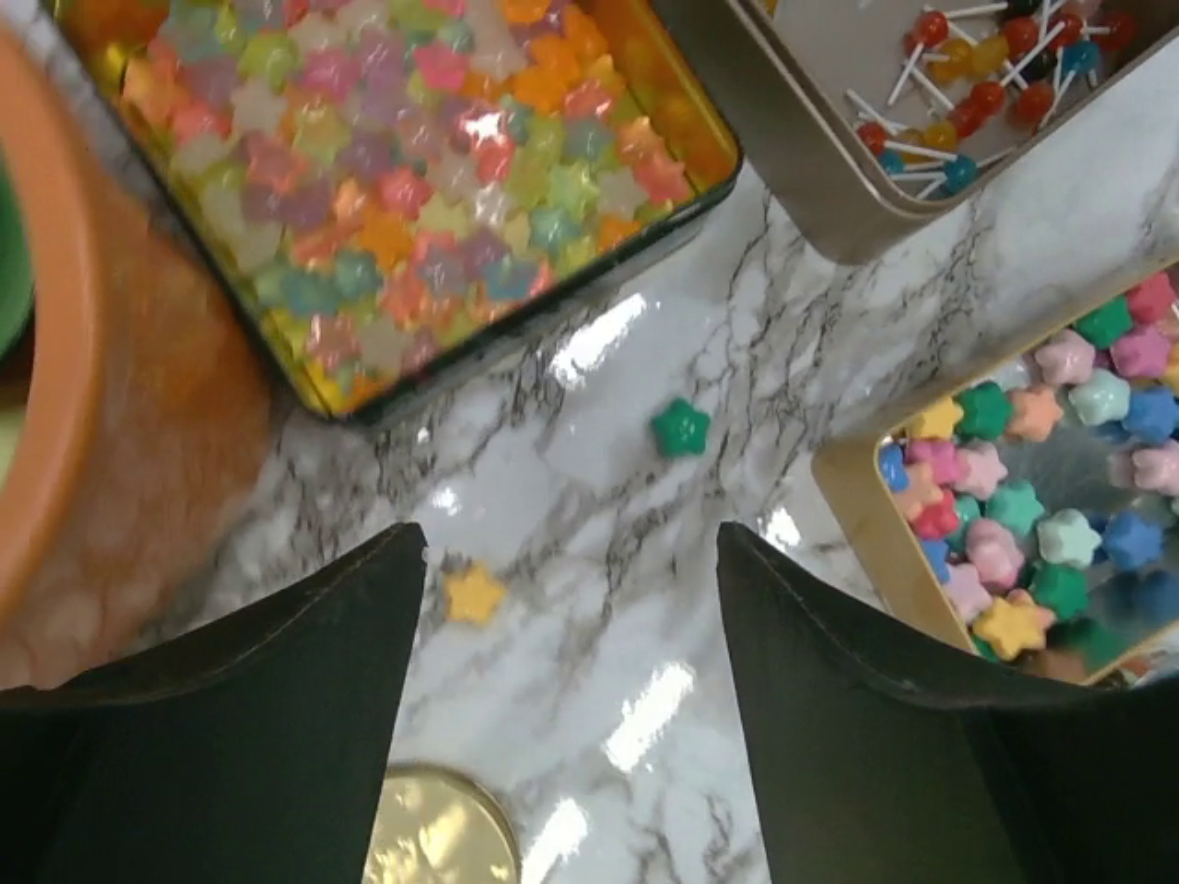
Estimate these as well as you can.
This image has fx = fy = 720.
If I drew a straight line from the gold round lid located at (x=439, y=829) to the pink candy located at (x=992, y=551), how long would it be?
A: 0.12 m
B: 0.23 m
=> B: 0.23 m
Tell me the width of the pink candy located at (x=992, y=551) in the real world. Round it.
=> 0.02 m
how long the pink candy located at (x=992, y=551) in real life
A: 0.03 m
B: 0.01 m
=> A: 0.03 m
